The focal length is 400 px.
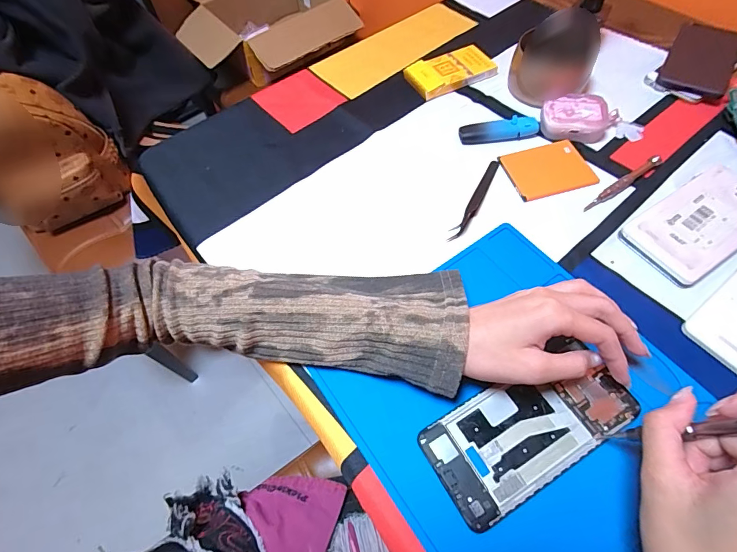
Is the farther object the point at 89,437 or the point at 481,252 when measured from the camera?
the point at 89,437

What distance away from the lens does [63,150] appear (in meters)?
0.714

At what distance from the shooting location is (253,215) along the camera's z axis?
419 mm

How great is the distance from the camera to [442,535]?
27.0cm

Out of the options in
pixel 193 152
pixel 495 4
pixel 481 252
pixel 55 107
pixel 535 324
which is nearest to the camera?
pixel 535 324

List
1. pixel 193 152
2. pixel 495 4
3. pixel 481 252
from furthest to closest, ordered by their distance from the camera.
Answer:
pixel 495 4, pixel 193 152, pixel 481 252

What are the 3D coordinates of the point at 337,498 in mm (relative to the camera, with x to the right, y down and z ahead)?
(-34, 247, 446)

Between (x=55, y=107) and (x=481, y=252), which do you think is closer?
(x=481, y=252)

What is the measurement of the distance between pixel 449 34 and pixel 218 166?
1.198 ft

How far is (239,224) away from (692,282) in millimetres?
414

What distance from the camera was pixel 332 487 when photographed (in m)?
0.459

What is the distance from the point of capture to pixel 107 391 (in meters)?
1.112

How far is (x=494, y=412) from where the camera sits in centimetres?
29.6

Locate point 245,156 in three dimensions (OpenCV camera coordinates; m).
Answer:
(-0.141, -0.137, 0.461)

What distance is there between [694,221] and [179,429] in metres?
1.161

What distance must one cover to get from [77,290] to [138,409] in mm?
992

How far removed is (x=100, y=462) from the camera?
1038 mm

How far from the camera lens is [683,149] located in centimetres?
42.3

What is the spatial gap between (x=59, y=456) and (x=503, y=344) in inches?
49.05

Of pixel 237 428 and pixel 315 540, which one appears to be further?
pixel 237 428

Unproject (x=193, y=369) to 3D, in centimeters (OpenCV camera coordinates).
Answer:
(-49.1, 26.2, 113.1)

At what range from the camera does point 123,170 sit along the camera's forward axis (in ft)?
2.774

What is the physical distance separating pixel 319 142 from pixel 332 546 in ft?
1.434
